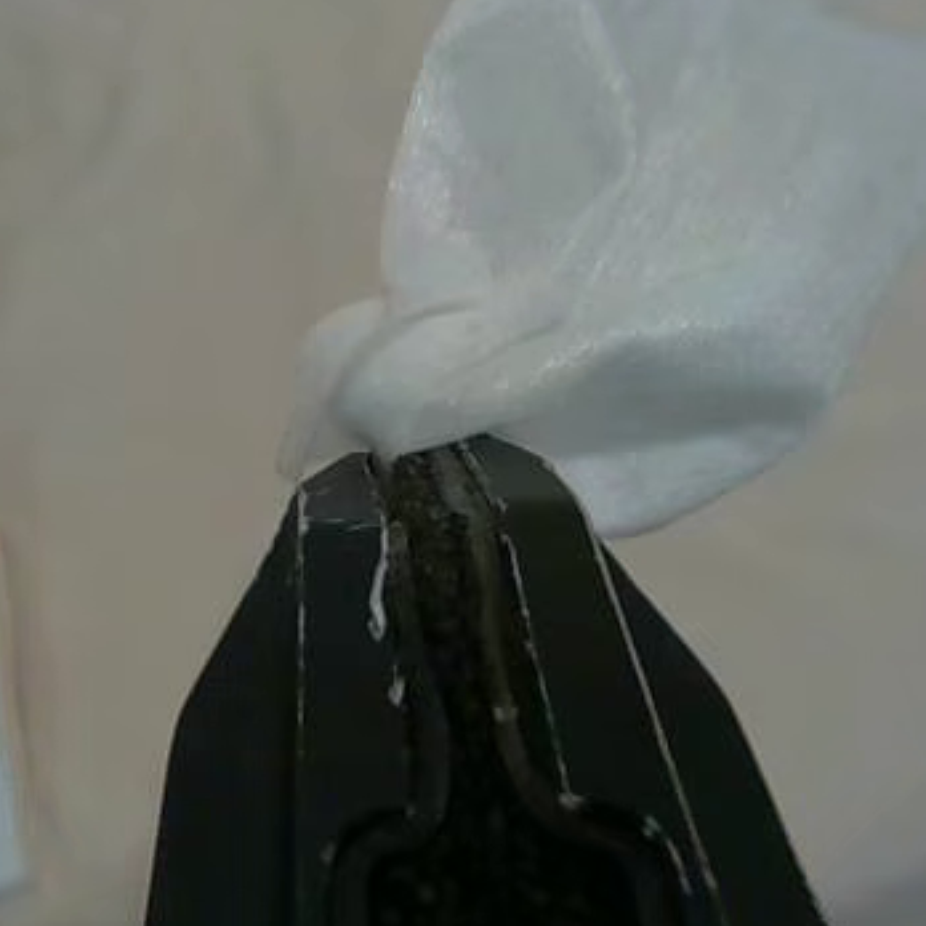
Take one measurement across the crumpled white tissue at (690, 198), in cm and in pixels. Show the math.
Physical size ≈ 5.4 cm
Opposite edges: (416, 87), (892, 281)
Apparent size = √((892 - 416)² + (281 - 87)²) = 514 px
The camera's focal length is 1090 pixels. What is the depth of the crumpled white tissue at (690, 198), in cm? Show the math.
Distance = focal length × physical size / apparent size = 1090 × 5.4 / 514 = 11.5 cm
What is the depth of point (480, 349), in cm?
10.0
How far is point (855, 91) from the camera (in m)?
0.122
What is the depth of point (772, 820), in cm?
6.0
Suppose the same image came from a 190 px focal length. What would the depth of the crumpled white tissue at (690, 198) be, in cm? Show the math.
Distance = focal length × physical size / apparent size = 190 × 5.4 / 514 = 2.0 cm
